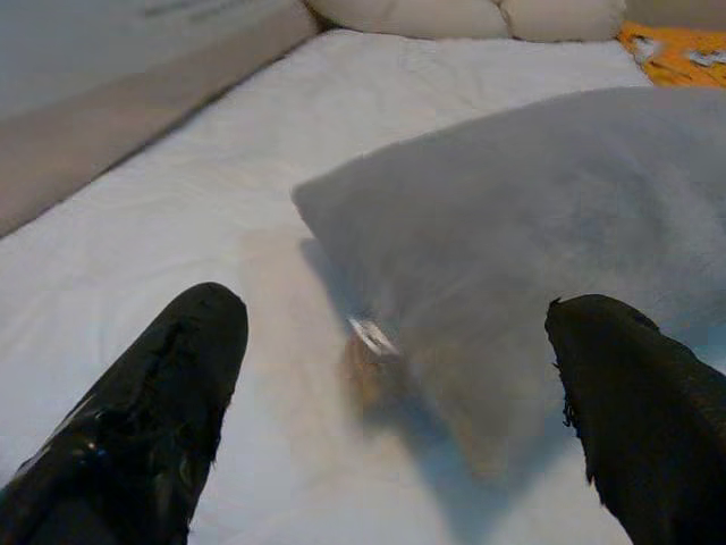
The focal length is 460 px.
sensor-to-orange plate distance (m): not visible
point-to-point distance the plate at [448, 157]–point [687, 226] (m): can't see any plate
